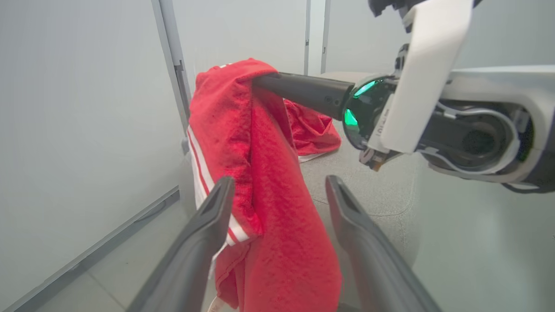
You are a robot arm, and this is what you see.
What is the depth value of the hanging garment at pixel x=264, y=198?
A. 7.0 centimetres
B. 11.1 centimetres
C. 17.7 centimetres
C
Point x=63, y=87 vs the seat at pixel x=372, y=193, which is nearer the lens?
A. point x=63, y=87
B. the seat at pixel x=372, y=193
B
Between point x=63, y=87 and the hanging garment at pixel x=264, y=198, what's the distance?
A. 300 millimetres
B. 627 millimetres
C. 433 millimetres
B
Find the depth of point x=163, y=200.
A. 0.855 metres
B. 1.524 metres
A
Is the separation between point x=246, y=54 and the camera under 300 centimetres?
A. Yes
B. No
A
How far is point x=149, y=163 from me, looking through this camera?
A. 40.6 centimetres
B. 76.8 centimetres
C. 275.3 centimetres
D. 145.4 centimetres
B
